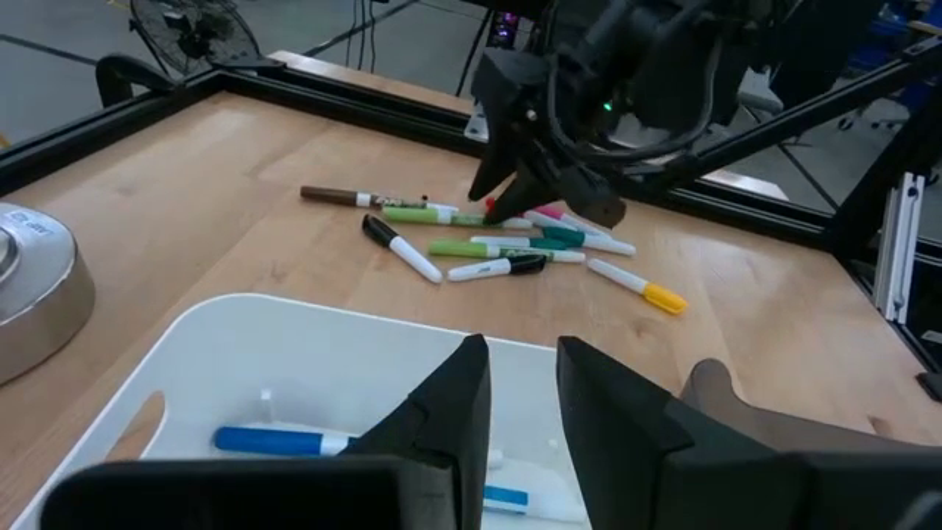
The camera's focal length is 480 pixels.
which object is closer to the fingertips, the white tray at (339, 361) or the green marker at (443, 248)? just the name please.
the white tray
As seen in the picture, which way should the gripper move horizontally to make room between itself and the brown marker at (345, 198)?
right
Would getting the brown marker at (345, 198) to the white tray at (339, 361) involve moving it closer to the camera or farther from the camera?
closer
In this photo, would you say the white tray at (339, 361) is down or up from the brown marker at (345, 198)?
down
